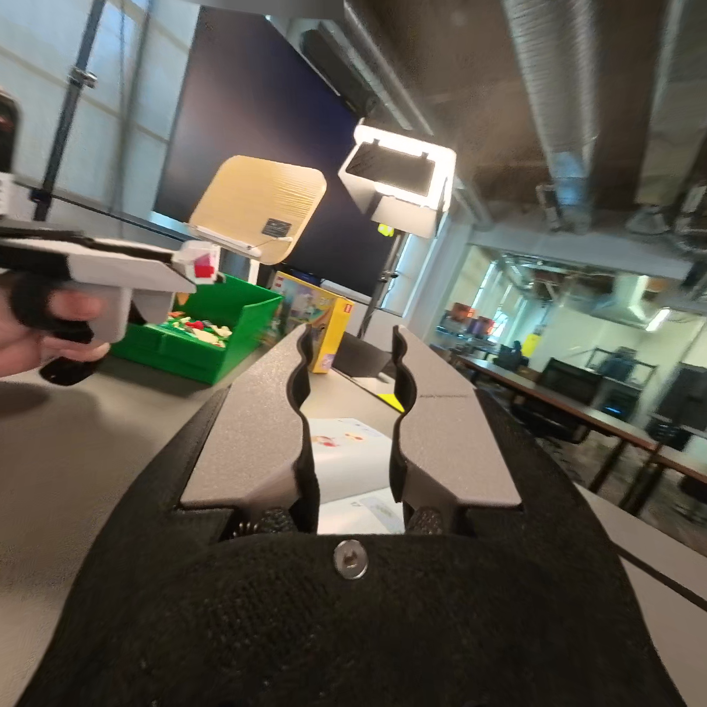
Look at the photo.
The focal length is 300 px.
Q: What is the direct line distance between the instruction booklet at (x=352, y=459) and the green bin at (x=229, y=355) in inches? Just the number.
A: 7.2
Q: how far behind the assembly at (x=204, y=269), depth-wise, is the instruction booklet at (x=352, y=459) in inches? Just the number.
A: 3.5
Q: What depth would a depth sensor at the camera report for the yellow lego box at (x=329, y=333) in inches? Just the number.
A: 20.4
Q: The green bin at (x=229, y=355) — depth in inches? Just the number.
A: 13.5
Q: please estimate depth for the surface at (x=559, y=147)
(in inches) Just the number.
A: 105.9
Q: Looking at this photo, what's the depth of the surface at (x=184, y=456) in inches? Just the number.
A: 2.9
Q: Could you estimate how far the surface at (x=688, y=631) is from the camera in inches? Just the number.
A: 9.5
